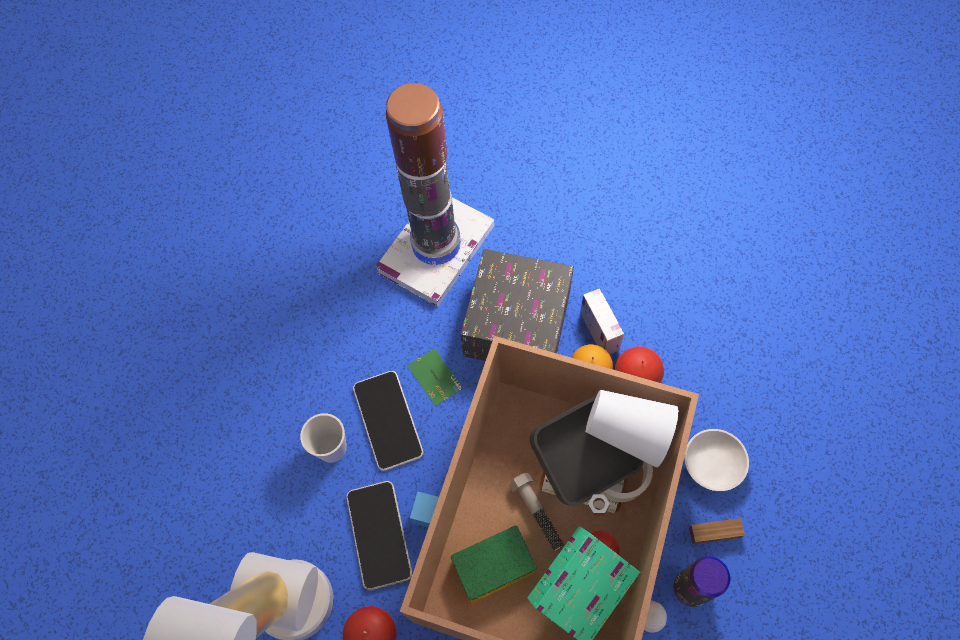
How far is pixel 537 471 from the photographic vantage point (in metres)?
1.331

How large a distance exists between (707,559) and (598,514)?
0.505 ft

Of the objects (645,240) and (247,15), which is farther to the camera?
(247,15)

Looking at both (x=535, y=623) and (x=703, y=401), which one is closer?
(x=535, y=623)

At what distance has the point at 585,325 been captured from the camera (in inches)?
56.38

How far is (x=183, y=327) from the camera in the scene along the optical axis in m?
1.455

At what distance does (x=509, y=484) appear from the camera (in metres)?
1.306

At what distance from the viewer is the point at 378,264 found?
1465 millimetres

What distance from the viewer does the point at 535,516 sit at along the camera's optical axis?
1.284m

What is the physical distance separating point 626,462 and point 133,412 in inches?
31.22

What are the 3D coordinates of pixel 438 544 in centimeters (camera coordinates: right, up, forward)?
(-5.9, -31.7, 121.2)

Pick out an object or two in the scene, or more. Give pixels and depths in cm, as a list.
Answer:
- box (583,586): 115.6 cm
- bowl (716,460): 132.8 cm

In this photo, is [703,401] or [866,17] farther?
[866,17]

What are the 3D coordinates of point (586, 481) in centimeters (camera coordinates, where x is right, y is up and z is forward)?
(15.2, -23.0, 122.2)

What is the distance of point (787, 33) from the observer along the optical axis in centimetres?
167.0

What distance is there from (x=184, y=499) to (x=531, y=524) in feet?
1.771

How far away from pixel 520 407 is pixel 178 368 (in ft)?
1.873

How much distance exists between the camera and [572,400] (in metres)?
1.362
